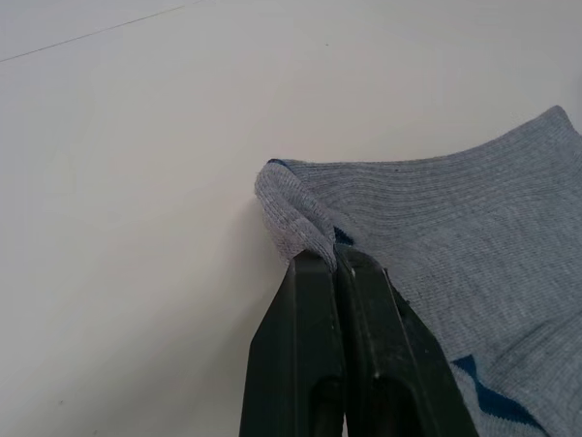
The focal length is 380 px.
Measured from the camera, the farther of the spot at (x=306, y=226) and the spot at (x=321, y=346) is the spot at (x=306, y=226).
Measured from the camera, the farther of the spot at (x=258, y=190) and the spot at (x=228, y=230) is the spot at (x=228, y=230).
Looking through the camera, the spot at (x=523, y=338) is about 109 millimeters away.
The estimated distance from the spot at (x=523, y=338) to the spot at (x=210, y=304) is 93 millimeters.
